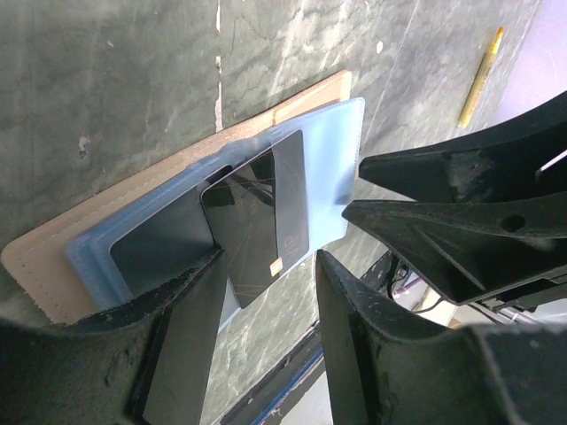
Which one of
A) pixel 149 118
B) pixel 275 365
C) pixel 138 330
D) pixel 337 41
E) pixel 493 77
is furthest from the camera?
pixel 493 77

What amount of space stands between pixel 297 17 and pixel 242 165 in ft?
0.204

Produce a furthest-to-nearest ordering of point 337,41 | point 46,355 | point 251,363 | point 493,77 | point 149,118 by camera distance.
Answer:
point 493,77, point 251,363, point 337,41, point 149,118, point 46,355

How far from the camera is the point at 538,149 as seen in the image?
0.162 m

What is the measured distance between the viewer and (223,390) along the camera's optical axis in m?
0.227

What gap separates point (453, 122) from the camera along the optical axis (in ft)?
1.280

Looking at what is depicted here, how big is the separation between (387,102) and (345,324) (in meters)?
0.191

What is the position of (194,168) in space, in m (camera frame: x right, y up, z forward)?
(-0.031, 0.016, 0.122)

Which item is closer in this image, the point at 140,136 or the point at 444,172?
the point at 140,136

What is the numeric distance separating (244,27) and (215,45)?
14mm

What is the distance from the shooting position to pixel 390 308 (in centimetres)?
8.4

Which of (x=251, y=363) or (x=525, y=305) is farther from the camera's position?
(x=251, y=363)

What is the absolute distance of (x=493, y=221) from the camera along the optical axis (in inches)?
5.67

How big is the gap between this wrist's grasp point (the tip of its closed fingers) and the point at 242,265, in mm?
25

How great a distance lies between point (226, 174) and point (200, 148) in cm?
1.4

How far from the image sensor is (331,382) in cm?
10.2

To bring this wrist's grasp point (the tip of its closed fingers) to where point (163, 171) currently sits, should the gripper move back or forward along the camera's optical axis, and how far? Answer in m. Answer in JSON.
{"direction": "back", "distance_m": 0.035}

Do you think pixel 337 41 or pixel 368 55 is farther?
pixel 368 55

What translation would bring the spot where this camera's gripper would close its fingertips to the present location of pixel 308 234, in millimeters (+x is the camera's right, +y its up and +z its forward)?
(14, 8, 49)

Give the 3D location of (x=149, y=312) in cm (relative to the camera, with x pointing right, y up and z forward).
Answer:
(-3.1, -2.3, 8.0)

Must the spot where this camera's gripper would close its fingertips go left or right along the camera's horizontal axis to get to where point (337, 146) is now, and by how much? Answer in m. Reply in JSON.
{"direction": "right", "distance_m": 0.027}

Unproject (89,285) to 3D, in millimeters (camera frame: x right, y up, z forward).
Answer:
(-60, -22, 106)

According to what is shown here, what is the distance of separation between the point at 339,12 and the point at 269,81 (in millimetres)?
51

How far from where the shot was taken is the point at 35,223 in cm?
9.3

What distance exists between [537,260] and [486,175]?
52 mm

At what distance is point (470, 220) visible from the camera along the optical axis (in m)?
0.150

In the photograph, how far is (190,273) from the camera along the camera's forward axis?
11.1 centimetres
